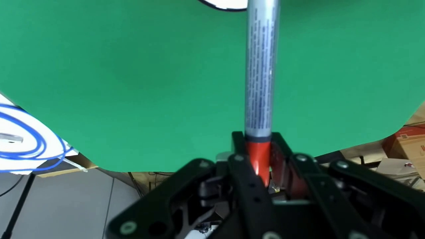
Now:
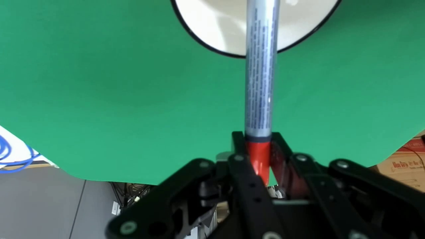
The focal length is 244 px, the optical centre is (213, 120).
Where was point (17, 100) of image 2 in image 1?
[50, 92]
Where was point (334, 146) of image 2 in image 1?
[346, 115]
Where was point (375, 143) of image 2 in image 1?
[388, 109]
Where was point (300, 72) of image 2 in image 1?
[300, 37]
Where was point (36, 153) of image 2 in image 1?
[67, 148]
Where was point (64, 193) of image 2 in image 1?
[93, 199]
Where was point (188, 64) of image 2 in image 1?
[195, 40]
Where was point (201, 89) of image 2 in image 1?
[209, 65]
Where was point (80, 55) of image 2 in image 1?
[100, 42]
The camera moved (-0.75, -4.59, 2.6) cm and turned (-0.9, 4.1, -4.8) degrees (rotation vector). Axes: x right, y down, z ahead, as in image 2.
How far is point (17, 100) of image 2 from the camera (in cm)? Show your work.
Same point in image 1: (50, 92)
Lens distortion: small
Corrected for the turn = (50, 92) rotated by (0.9, -4.1, 4.8) degrees = (26, 71)
Shift in y = 71 - 100 = -29 px
Pixels from centre = 71 - 120 = -49 px
Depth = (focal length × move down - pixels from centre × move ahead) / shift = (244 × (-4.59) - (-49) × 2.6) / (-29) = (-1119.96 - (-127.4)) / (-29) = -992.56 / (-29) = 34.2 cm
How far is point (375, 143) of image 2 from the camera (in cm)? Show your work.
Same point in image 1: (388, 109)
Lens distortion: small
Corrected for the turn = (388, 109) rotated by (0.9, -4.1, 4.8) degrees = (363, 119)
Shift in y = 119 - 143 = -24 px
Pixels from centre = 119 - 120 = -1 px
Depth = (focal length × move down - pixels from centre × move ahead) / shift = (244 × (-4.59) - (-1) × 2.6) / (-24) = (-1119.96 - (-2.6)) / (-24) = -1117.36 / (-24) = 46.6 cm
